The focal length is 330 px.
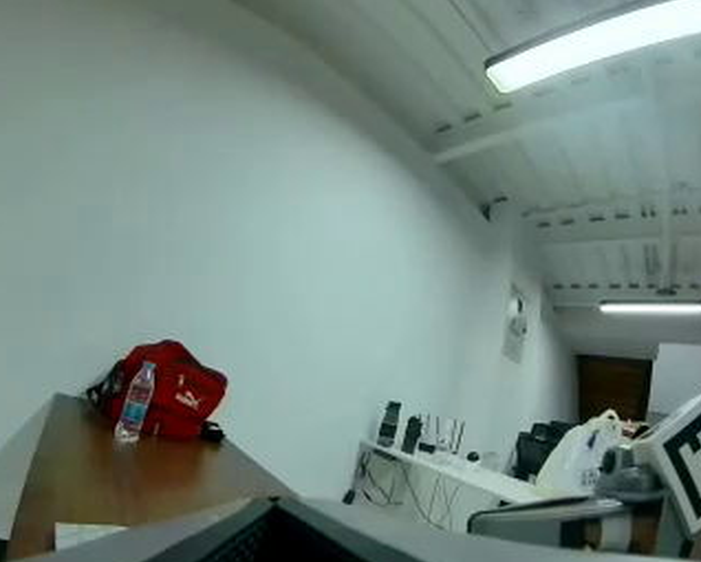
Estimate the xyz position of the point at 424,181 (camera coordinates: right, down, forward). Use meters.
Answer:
(0.504, -0.667, 2.312)

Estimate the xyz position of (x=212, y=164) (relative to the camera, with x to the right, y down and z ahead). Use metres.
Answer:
(-0.524, -0.485, 1.244)

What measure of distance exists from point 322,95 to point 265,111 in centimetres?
41.7

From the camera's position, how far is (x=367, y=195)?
187.1cm

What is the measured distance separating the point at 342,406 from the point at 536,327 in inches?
98.63

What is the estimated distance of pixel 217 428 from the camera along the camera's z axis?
3.133ft

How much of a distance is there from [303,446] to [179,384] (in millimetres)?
777

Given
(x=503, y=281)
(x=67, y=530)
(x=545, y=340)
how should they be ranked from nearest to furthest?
(x=67, y=530), (x=503, y=281), (x=545, y=340)

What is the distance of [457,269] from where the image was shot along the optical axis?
252.2 centimetres

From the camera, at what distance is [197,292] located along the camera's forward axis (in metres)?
1.15

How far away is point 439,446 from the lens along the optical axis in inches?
63.83

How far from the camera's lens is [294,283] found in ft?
4.82

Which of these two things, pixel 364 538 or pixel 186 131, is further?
pixel 186 131

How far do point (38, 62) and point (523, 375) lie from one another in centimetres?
382.7

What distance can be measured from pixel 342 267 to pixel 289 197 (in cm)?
43.3

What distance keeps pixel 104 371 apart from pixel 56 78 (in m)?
1.10

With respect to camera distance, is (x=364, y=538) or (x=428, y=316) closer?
(x=364, y=538)

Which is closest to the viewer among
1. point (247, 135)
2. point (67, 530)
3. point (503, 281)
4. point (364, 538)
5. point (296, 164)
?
point (364, 538)

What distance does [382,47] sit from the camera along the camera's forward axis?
70.65 inches

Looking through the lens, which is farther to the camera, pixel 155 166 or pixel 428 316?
pixel 428 316

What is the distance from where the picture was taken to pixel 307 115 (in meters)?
1.63

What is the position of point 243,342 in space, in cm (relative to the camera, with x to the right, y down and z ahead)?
(-42.3, 24.3, 126.7)

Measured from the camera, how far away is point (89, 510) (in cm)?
30.5
